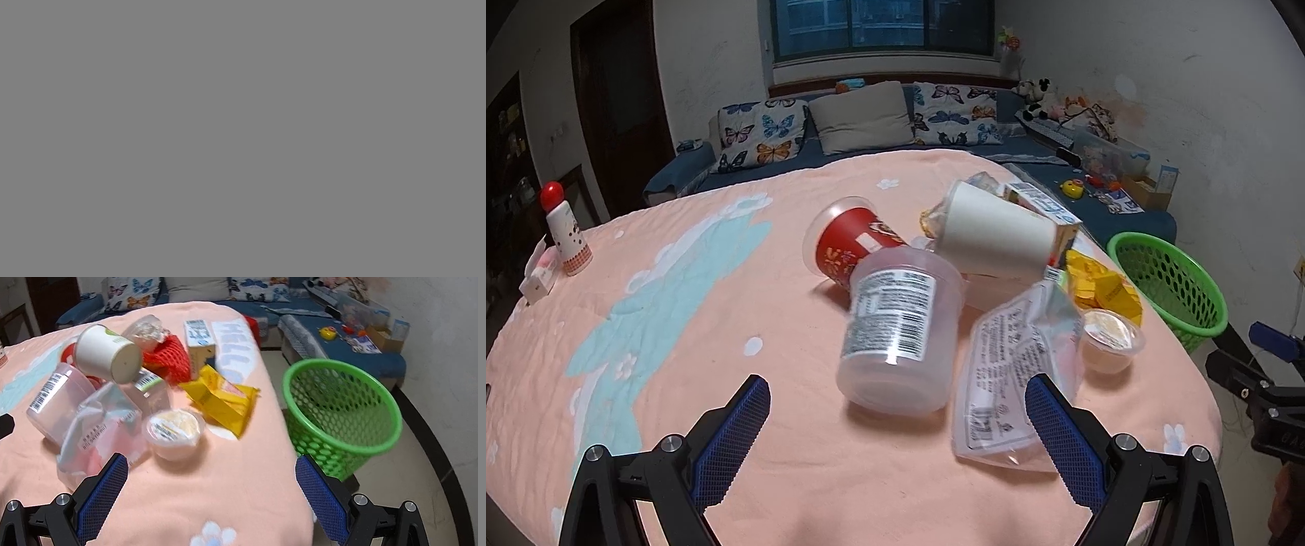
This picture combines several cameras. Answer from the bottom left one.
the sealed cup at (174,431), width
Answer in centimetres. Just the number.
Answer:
5.8
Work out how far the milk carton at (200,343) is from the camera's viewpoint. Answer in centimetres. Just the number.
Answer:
29.7
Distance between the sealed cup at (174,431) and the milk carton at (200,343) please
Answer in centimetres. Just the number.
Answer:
14.2
